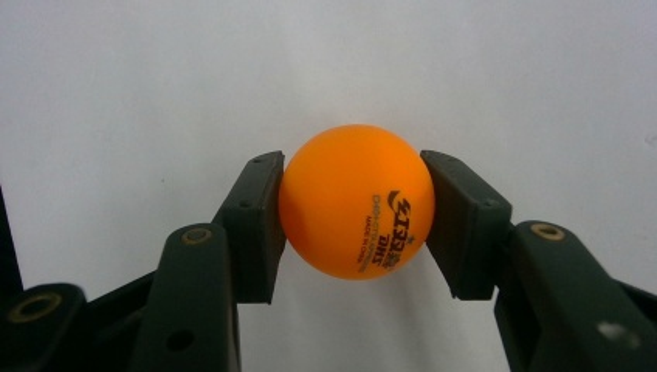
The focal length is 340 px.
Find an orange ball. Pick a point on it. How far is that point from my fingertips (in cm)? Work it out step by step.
Where the fingertips would meet: pixel (354, 205), depth ≈ 11.2 cm
Orange ball: pixel (357, 186), depth ≈ 8.4 cm
Ahead = object depth - fingertip depth = 8.4 - 11.2 = -2.8 cm
Right of the fingertips ≈ -0.2 cm
Down from the fingertips ≈ -0.6 cm
Distance = √(ahead² + right² + down²) = √((-2.8)² + (-0.2)² + (-0.6)²) = 2.9 cm
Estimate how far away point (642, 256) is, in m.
0.119
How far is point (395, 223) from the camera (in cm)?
8.5
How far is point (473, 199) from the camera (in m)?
0.077
